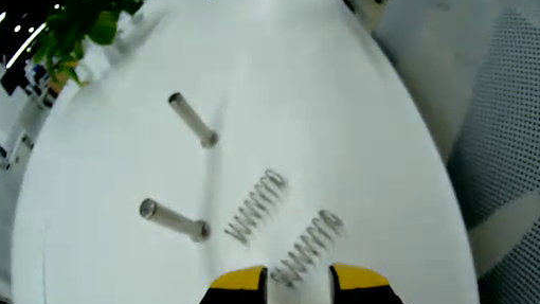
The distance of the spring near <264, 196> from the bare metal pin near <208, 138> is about 2.9 inches.
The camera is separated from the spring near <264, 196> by 6.1 inches.
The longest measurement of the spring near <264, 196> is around 2.1 inches.
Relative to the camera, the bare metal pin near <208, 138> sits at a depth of 7.1 inches.
